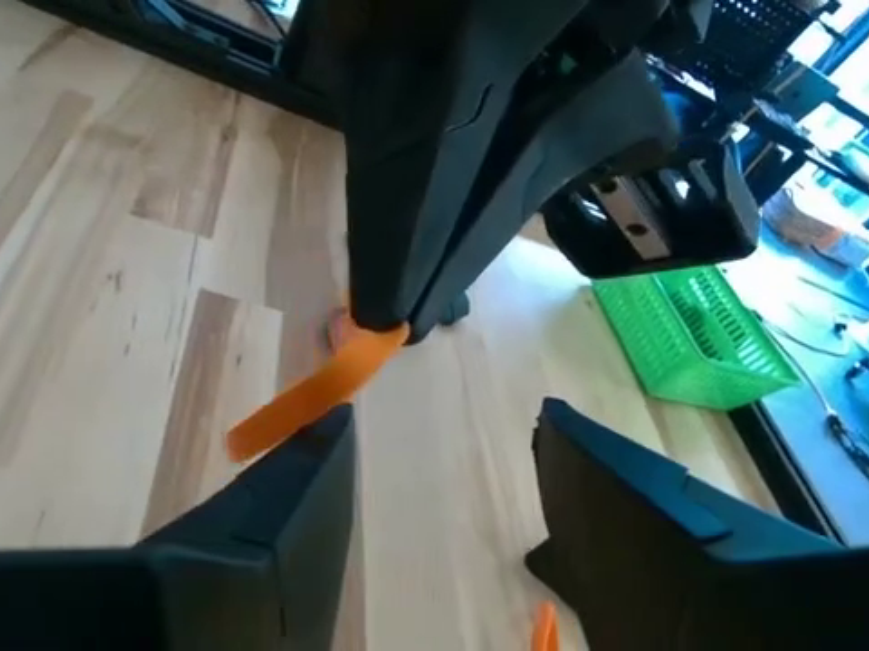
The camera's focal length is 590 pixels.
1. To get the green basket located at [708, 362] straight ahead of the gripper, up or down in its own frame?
down
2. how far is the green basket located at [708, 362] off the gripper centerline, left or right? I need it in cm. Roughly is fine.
19cm to the right
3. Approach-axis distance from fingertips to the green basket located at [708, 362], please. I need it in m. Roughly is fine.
0.26m
